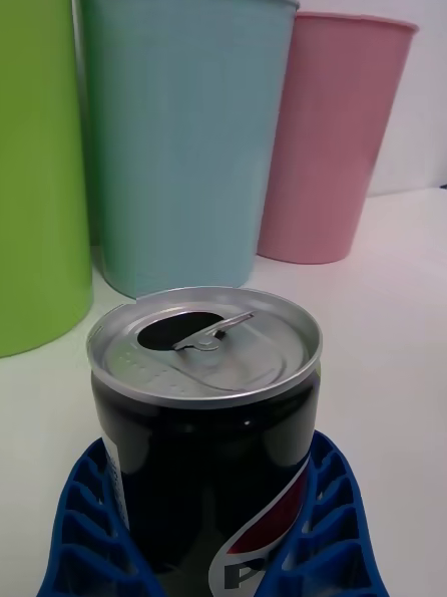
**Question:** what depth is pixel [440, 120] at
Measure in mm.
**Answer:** 704 millimetres.

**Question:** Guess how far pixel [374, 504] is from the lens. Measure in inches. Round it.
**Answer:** 8 inches.

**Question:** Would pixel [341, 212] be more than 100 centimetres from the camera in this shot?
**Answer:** No.

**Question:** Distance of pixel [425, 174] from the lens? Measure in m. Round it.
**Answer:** 0.76 metres.

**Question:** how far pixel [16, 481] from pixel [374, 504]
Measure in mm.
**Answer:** 178 millimetres.

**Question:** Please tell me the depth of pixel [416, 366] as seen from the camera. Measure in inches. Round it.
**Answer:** 12 inches.

